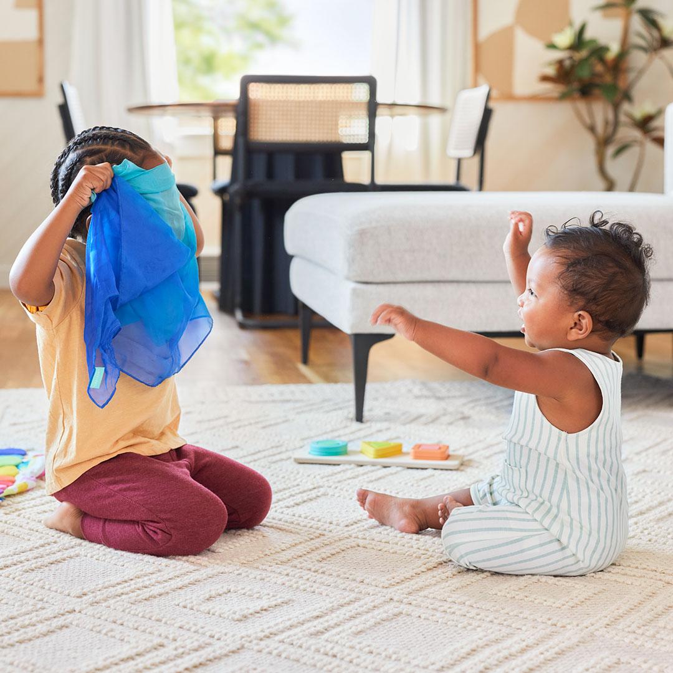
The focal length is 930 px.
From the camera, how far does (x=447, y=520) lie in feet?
4.08

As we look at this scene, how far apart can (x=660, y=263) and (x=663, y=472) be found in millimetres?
537

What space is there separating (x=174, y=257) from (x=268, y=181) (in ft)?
6.51

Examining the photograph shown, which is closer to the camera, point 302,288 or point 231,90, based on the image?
point 302,288

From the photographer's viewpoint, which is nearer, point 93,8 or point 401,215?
point 401,215

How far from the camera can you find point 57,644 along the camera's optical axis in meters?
0.93

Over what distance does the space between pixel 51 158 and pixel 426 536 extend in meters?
3.62

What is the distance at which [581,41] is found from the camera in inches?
170

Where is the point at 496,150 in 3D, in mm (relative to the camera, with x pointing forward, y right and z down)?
(4727, 810, -943)

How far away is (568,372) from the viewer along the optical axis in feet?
3.63

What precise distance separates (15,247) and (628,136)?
9.99ft

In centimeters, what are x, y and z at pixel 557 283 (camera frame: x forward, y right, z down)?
(112, 26, -6)

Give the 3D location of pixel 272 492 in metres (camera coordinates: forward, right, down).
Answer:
(1.46, -0.10, 0.24)

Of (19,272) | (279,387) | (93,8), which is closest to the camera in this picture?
(19,272)

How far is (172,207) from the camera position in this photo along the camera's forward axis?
4.14 feet

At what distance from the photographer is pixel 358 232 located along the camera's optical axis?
6.15ft

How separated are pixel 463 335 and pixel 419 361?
165cm

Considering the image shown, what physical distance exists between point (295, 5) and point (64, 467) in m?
3.92

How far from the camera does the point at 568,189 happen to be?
4.77 meters

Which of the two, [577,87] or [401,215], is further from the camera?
[577,87]

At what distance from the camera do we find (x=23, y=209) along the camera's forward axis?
14.3 ft

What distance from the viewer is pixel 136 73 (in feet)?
14.0

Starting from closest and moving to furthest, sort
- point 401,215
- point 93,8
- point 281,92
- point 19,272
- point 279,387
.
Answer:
point 19,272 < point 401,215 < point 279,387 < point 281,92 < point 93,8
